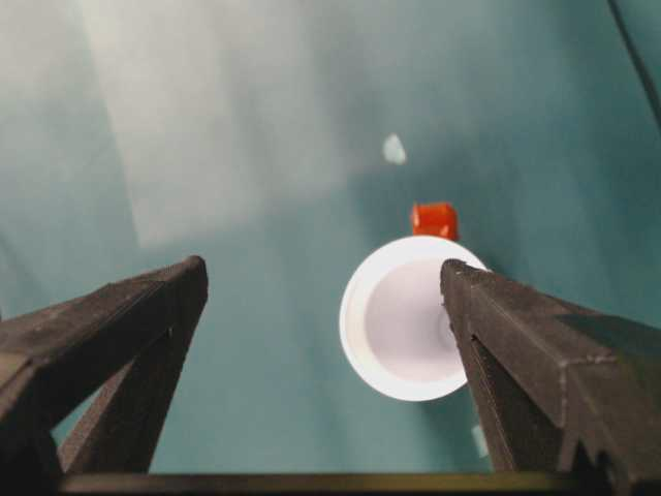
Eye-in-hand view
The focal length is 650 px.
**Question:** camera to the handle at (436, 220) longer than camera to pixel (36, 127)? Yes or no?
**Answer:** No

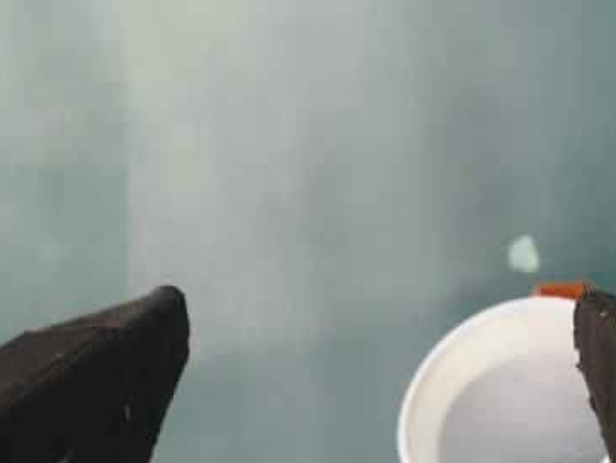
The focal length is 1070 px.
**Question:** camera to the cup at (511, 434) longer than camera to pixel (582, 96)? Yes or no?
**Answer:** No

